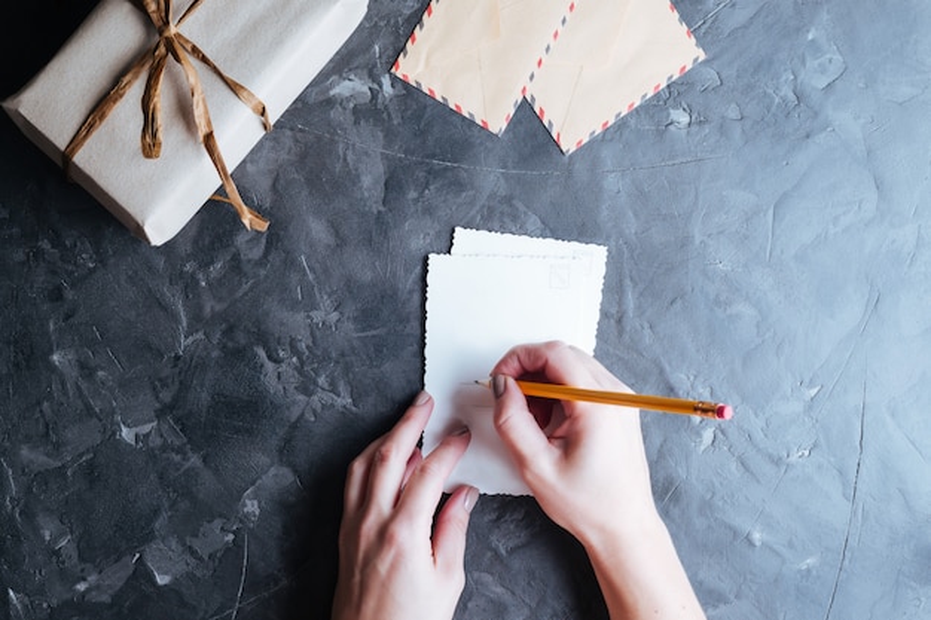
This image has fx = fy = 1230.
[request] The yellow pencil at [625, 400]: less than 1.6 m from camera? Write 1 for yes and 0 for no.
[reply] 1
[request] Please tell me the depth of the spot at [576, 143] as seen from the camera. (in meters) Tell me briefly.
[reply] Seen from the camera, the spot at [576, 143] lies at a depth of 0.943 m.
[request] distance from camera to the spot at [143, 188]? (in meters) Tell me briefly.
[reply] The spot at [143, 188] lies at roughly 0.833 m from the camera.
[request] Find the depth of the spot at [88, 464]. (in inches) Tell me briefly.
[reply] The distance between the lens and the spot at [88, 464] is 36.8 in.
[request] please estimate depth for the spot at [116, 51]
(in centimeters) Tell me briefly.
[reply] The z-distance from the camera to the spot at [116, 51] is 83.8 cm.
